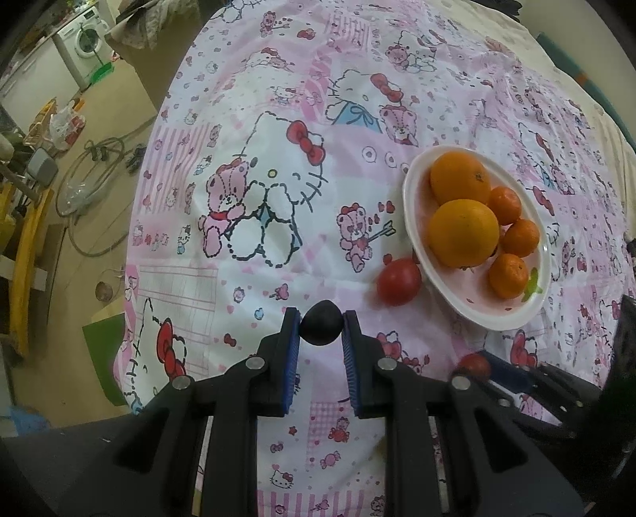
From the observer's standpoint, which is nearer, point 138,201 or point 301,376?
point 301,376

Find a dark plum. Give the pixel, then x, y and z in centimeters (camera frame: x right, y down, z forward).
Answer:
(320, 327), at (0.0, 3.2, 10.7)

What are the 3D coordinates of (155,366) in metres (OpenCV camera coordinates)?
(-0.137, 0.093, 0.156)

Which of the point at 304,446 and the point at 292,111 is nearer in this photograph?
the point at 304,446

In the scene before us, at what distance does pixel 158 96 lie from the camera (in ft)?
1.810

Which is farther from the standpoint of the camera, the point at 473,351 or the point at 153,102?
the point at 153,102

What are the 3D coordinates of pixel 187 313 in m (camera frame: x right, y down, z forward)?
(-0.095, 0.042, 0.156)

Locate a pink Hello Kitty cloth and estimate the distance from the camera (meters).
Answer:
(258, 191), 0.176 meters

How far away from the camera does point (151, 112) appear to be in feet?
2.738

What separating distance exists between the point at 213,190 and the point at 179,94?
15.9 cm

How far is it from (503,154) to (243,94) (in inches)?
13.27

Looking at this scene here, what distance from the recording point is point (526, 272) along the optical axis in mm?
169

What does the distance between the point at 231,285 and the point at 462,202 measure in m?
0.179

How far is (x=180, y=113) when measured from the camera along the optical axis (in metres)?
0.215

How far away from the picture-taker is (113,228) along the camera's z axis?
677mm

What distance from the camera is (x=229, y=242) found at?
167 millimetres

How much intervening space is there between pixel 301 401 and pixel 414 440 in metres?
0.118

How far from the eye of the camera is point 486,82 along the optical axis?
0.910 feet

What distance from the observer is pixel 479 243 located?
0.506 feet

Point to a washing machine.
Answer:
(86,42)
